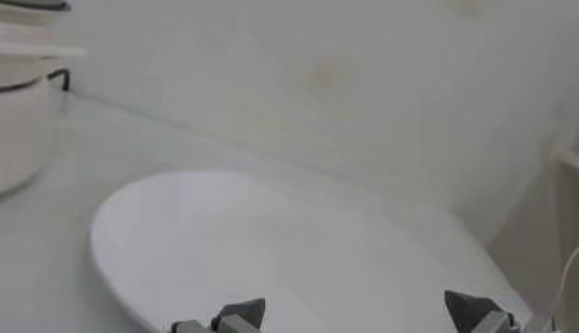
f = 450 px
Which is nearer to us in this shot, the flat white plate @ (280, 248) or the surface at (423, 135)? flat white plate @ (280, 248)
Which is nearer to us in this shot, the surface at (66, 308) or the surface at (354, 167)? surface at (66, 308)
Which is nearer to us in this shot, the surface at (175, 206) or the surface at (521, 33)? surface at (175, 206)
